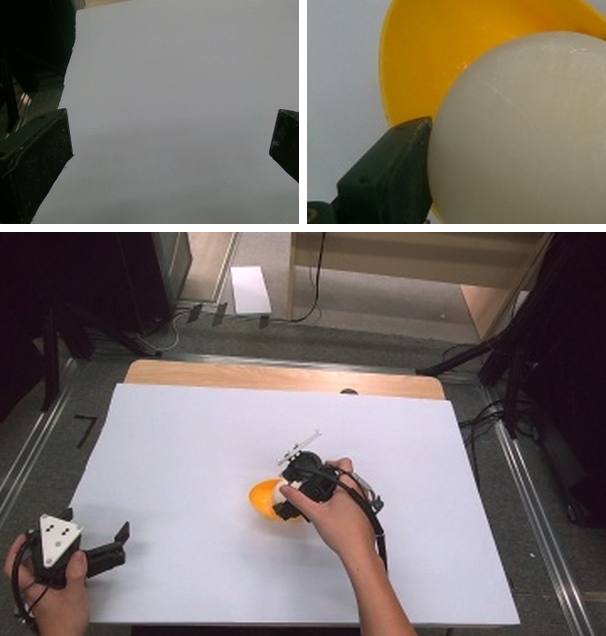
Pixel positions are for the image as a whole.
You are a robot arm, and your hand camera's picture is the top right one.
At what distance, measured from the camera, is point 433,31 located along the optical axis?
0.129m

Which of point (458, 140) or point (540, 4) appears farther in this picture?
point (540, 4)

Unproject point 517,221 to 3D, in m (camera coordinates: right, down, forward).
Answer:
(0.014, 0.025, 0.079)

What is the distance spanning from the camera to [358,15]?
0.193 metres

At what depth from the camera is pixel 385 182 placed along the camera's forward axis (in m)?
0.070

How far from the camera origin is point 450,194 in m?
0.088

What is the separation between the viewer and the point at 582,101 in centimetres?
7.6

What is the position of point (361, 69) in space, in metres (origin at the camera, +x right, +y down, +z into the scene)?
(-0.045, -0.021, 0.187)

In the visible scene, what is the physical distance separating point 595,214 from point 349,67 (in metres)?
0.149

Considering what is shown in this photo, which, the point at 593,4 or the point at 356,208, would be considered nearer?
the point at 356,208

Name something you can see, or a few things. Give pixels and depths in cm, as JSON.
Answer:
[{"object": "cream-white egg-shaped ball", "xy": [558, 159], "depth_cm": 7.6}, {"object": "yellow bowl", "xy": [449, 25], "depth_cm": 13.0}]

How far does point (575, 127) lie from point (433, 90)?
6.6cm

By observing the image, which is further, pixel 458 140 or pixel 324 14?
pixel 324 14

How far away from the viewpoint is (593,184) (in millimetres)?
74

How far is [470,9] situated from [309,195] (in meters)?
0.121

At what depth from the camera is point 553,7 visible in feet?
0.381

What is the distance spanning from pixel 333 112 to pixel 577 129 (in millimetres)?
141

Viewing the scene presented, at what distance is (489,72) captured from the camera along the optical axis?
0.084m
